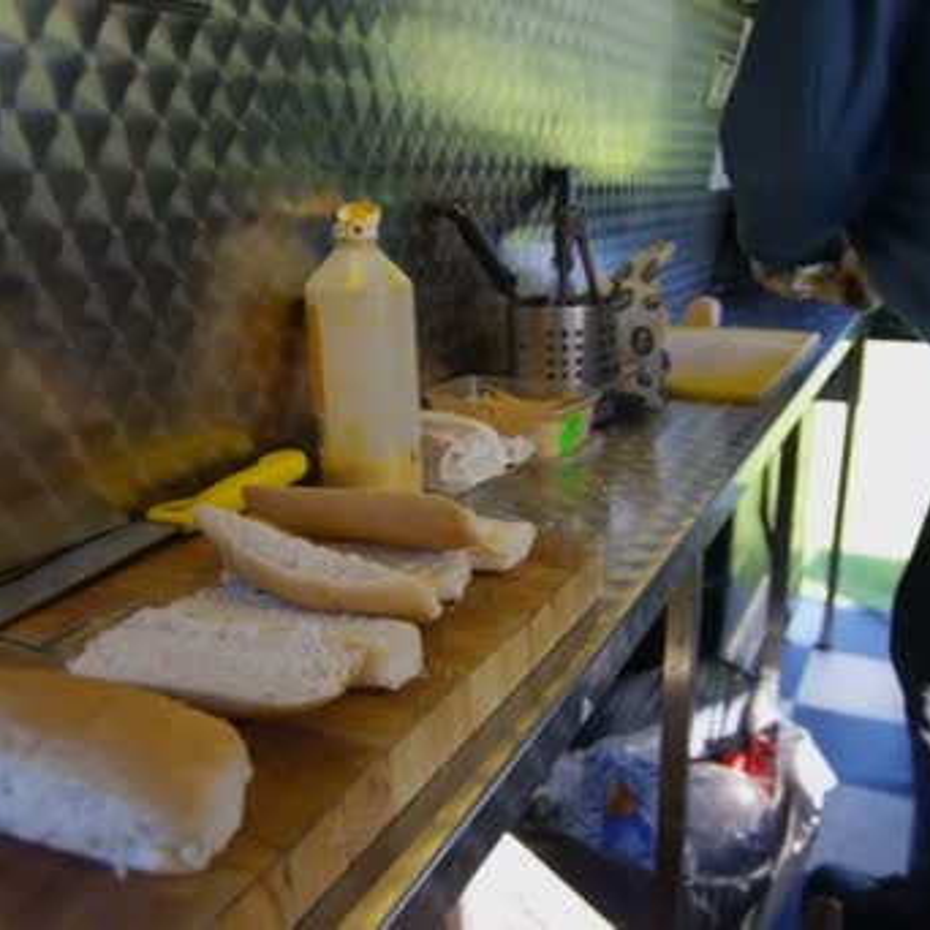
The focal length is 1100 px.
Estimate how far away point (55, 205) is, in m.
0.787
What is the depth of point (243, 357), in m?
0.963
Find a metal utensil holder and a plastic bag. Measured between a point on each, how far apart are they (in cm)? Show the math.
Metal utensil holder: pixel (564, 346), depth ~ 121.2 cm
Plastic bag: pixel (629, 808), depth ~ 127.7 cm
Difference across the image ~ 53.3 cm
Depth difference = 127.7 - 121.2 = 6.5 cm
Straight-line distance = sqrt(difference across the image**2 + depth difference**2) = sqrt(53.3**2 + 6.5**2) = 53.7 cm
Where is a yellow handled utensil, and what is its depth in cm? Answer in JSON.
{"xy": [93, 558], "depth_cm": 79.3}
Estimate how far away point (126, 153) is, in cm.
83.1
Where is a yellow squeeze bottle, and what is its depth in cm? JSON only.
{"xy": [365, 360], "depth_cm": 91.4}
